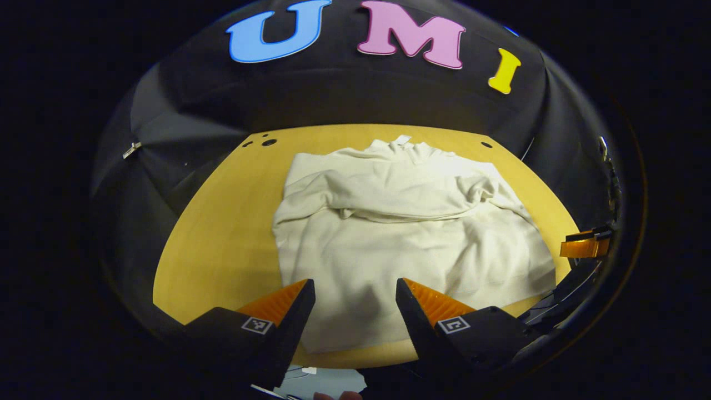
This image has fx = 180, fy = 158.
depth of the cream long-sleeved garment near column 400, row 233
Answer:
24.4 cm
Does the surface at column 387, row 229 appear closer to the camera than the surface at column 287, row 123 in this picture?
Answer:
yes
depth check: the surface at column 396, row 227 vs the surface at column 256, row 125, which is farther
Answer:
the surface at column 256, row 125
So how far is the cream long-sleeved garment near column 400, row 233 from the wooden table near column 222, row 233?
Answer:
30.1 cm
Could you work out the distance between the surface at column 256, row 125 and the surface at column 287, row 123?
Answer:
12.5 cm
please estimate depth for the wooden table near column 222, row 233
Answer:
25.2 cm
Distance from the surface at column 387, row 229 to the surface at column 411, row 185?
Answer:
11.5 cm
